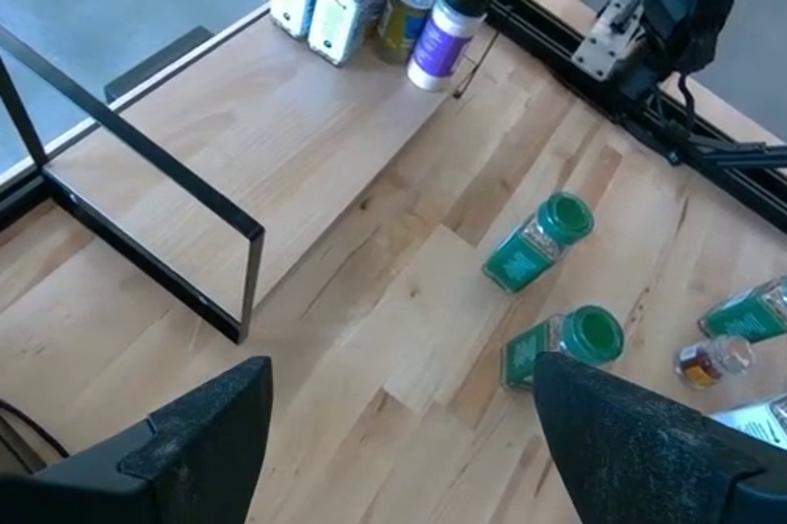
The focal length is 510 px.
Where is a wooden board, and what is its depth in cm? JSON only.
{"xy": [413, 479], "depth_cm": 40.2}
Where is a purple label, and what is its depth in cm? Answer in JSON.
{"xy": [439, 47], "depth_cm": 48.2}
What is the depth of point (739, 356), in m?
0.468
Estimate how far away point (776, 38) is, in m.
2.597
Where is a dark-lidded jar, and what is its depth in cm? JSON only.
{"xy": [555, 228], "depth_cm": 41.3}
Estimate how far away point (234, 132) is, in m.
0.442
